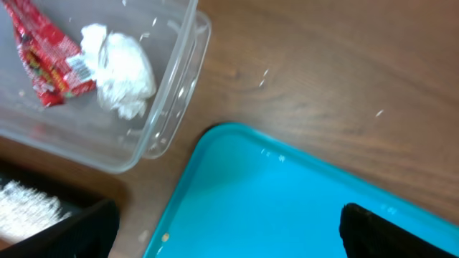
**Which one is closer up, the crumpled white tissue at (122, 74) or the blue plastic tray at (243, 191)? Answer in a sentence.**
Between the crumpled white tissue at (122, 74) and the blue plastic tray at (243, 191), the one closer to the camera is the crumpled white tissue.

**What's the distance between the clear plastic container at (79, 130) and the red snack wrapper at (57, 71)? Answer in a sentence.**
From the clear plastic container at (79, 130) to the red snack wrapper at (57, 71) it is 84 mm.

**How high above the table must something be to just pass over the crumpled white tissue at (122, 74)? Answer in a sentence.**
Measured up from the table, the highest point of the crumpled white tissue at (122, 74) is at 51 mm.

